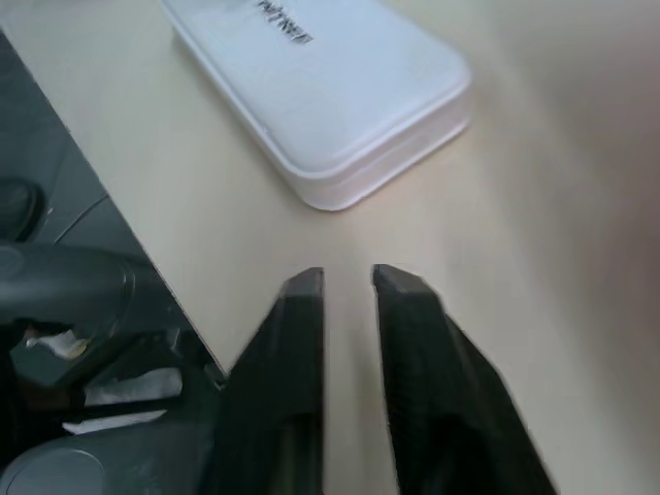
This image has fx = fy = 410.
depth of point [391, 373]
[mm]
68 mm
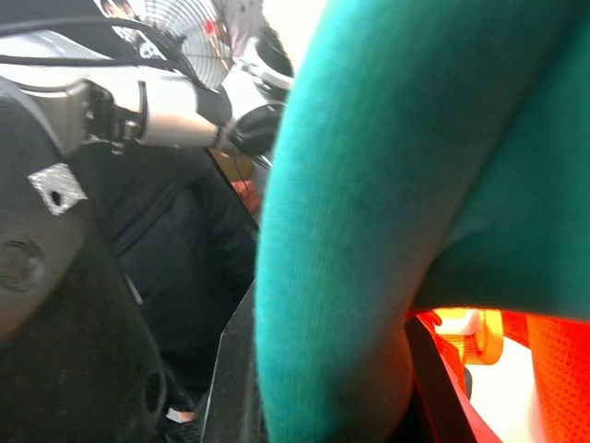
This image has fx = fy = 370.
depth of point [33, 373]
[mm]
162 mm
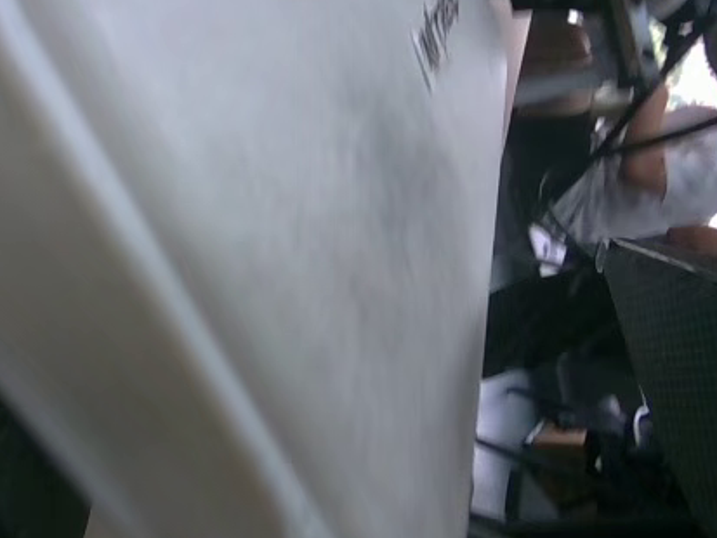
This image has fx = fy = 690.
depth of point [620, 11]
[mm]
241 mm
